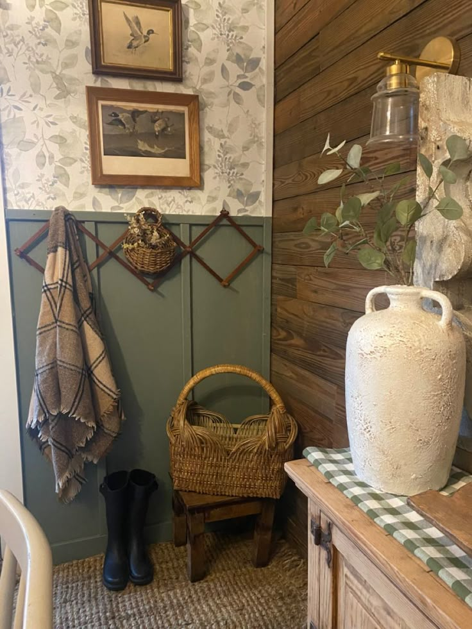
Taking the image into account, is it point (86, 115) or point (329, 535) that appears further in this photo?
point (86, 115)

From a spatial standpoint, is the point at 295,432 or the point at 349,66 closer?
the point at 349,66

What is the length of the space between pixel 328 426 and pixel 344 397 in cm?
16

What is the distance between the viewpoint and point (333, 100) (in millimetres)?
1519

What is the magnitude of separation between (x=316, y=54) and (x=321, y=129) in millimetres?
251

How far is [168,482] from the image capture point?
80.2 inches

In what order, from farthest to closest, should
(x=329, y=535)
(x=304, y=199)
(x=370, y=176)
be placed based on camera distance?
1. (x=304, y=199)
2. (x=370, y=176)
3. (x=329, y=535)

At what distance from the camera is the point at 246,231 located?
6.59ft

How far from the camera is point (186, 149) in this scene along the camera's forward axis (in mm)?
1886

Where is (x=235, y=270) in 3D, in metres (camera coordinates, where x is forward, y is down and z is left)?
(2.01, -0.18, 0.00)

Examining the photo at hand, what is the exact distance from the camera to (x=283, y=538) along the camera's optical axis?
203cm

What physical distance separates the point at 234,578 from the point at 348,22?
6.28ft

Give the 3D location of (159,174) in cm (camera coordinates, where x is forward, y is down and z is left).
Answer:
(187, -54, 30)

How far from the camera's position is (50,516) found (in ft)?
6.19

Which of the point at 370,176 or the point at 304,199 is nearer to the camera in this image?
the point at 370,176

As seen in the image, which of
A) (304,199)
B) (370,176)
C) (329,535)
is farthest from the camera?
(304,199)

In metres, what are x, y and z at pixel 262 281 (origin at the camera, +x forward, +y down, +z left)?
(2.05, -0.14, -0.11)

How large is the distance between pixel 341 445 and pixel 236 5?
5.56ft

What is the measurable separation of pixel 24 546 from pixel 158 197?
1.48 metres

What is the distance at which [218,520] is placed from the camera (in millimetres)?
1921

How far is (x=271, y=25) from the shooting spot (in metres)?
1.91

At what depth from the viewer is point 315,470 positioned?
3.37ft

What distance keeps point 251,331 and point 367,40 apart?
3.78 ft
